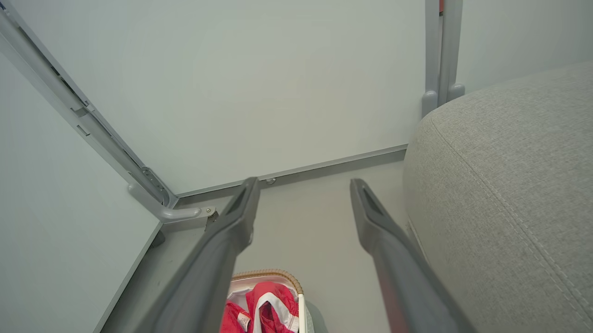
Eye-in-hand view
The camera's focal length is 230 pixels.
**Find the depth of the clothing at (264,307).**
0.356 m

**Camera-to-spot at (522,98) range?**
0.289 m

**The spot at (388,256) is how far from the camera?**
0.071 m

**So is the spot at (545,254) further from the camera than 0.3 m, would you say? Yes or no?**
no

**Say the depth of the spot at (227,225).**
0.082 m

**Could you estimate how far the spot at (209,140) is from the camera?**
0.739 m

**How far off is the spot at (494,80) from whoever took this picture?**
0.576 m

